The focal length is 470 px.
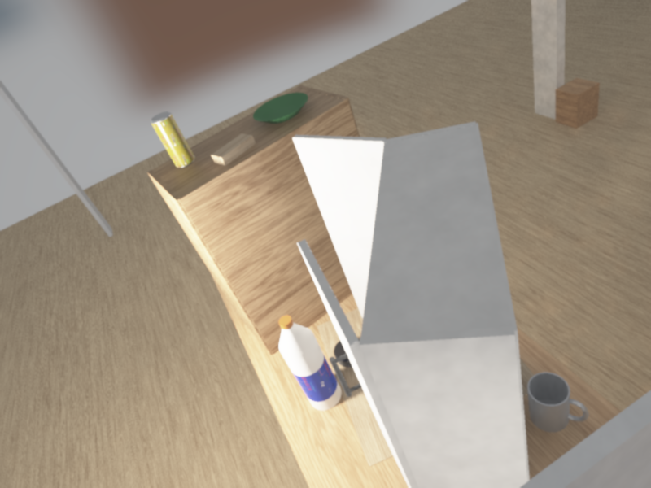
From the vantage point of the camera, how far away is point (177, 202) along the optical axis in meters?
1.07

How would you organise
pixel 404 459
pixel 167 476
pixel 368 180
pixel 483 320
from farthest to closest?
1. pixel 167 476
2. pixel 368 180
3. pixel 404 459
4. pixel 483 320

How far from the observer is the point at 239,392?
2.26 meters

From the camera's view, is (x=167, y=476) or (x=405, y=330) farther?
(x=167, y=476)

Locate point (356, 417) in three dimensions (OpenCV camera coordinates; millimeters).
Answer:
(79, 436, 1172)

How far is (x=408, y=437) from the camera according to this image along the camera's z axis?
26.44 inches

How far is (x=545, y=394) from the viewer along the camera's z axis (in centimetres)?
104.9

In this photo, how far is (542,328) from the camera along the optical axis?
2023 mm

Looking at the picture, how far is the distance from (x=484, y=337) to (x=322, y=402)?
77.5cm

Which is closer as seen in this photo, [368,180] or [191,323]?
[368,180]

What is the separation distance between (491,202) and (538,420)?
23.48 inches

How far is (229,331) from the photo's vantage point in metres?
2.60

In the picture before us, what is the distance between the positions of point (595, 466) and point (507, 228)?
90.31 inches

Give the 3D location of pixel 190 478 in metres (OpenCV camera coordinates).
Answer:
(-0.574, 1.000, 1.992)

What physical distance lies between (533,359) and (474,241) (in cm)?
68.0

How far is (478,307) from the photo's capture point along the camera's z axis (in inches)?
21.07

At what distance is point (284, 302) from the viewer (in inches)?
53.54

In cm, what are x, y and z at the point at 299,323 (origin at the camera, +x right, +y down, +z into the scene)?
(-7.8, 24.2, 142.7)

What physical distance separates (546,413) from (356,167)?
645mm

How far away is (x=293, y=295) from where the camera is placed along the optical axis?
136.9cm

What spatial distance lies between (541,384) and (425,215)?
58.5 centimetres

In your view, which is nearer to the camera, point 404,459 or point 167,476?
point 404,459

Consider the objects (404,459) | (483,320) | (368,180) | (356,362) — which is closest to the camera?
(483,320)
